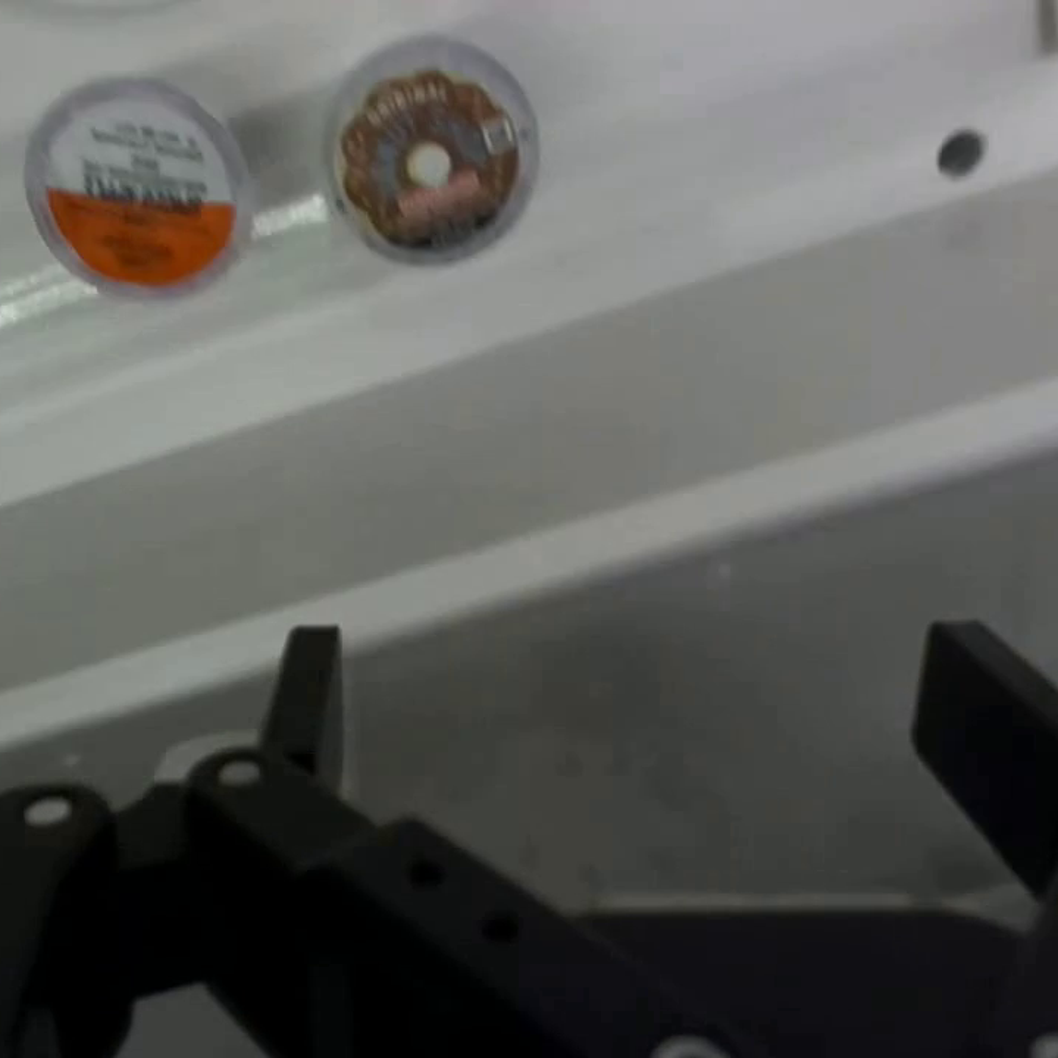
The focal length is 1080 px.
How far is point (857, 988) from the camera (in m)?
0.087
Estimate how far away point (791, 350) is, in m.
0.297
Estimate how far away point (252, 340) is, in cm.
30.9
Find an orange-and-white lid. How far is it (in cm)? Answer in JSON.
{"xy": [140, 200], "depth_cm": 23.1}
